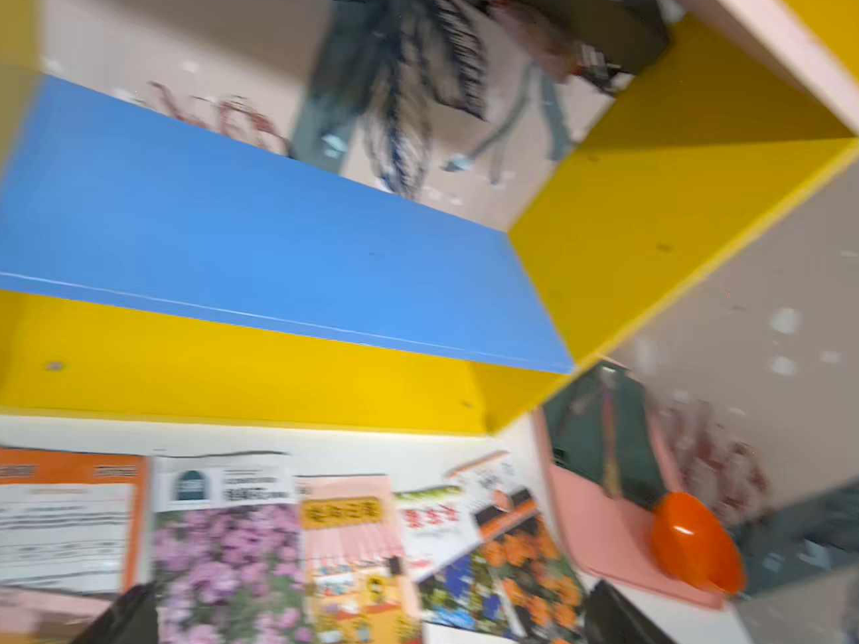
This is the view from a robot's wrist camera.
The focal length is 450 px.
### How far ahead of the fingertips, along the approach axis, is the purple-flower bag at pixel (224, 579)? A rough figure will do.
The axial distance from the jaws to the purple-flower bag at pixel (224, 579) is 16 cm.

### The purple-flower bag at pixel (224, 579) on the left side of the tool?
Yes

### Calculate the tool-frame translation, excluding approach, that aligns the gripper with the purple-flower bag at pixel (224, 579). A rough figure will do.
The alignment correction needed for the purple-flower bag at pixel (224, 579) in the end effector's frame is 11 cm to the left and 20 cm down.

